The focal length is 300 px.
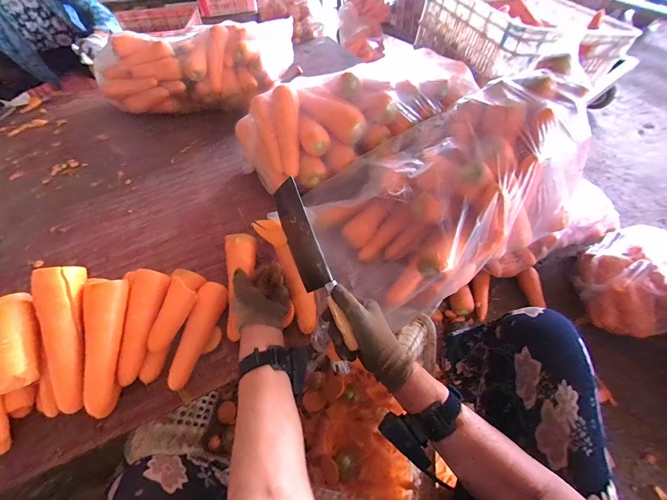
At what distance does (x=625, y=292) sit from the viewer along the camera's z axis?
2.407 ft

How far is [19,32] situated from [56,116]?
1.348 ft

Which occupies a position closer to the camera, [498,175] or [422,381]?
[422,381]

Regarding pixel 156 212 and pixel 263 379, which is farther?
pixel 156 212

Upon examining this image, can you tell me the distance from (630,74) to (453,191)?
1.354m

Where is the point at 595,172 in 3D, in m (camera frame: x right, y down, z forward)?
(1.013, -0.301, 1.176)

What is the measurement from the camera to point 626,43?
70.9 cm

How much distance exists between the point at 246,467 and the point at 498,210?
0.489 meters

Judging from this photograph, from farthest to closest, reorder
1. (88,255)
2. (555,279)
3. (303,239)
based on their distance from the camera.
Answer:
(555,279) → (88,255) → (303,239)

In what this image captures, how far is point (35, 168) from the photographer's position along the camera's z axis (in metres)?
0.816

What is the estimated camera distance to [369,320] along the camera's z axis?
40.7cm

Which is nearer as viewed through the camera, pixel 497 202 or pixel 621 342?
pixel 497 202

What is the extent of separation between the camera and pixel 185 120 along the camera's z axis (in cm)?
91.5

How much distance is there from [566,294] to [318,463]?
2.595 ft

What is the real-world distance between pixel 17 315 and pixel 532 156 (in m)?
0.812

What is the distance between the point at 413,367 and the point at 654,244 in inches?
35.17

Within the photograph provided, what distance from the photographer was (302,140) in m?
0.618

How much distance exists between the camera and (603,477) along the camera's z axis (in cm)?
35.1

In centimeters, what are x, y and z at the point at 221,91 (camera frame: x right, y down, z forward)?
(-31.1, -44.3, 84.9)

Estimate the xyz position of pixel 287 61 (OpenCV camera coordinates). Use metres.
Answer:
(-0.139, -0.574, 0.926)

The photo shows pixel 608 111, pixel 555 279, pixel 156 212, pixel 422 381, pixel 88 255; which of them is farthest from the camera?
pixel 608 111

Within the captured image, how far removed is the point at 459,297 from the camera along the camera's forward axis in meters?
0.886

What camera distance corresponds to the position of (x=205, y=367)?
509 millimetres
